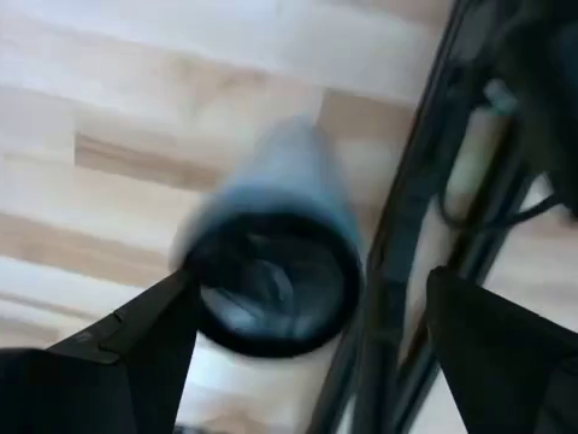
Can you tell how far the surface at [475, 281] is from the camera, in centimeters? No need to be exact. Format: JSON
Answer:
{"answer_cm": 26}
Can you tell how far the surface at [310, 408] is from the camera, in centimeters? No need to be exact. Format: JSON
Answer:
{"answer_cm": 33}
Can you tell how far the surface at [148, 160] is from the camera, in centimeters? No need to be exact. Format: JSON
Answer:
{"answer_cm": 26}
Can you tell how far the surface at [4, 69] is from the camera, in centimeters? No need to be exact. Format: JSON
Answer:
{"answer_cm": 24}
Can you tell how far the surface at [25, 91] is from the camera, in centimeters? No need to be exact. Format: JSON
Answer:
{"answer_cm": 25}
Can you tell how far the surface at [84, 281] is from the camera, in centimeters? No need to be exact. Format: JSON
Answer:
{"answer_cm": 30}
